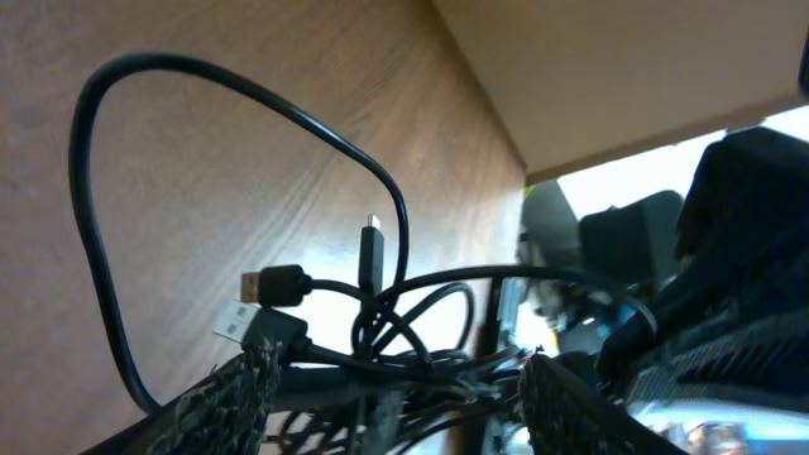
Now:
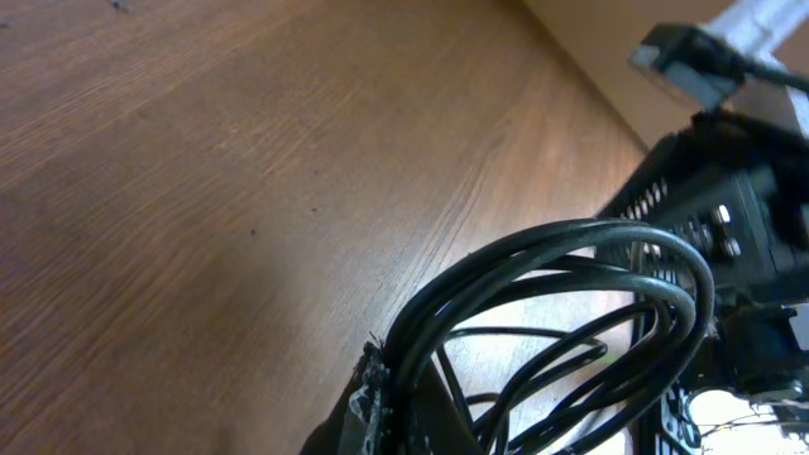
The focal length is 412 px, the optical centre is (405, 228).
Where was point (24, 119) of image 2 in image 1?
out of view
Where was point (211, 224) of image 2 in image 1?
out of view
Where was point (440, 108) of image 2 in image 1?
[274, 89]
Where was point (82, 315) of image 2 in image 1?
out of view
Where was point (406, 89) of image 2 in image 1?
[223, 57]
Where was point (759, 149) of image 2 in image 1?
moved
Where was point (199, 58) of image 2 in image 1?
out of view
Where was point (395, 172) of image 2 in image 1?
[181, 179]
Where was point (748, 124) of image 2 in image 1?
moved
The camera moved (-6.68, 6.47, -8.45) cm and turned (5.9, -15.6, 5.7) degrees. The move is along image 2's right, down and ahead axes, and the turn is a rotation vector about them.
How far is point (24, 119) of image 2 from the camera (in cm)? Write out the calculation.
Match in image 1: out of view, so can't triangulate
Estimated depth ~ 24.8 cm
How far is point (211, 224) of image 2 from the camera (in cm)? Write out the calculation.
Match in image 1: out of view, so can't triangulate
Estimated depth ~ 28.8 cm
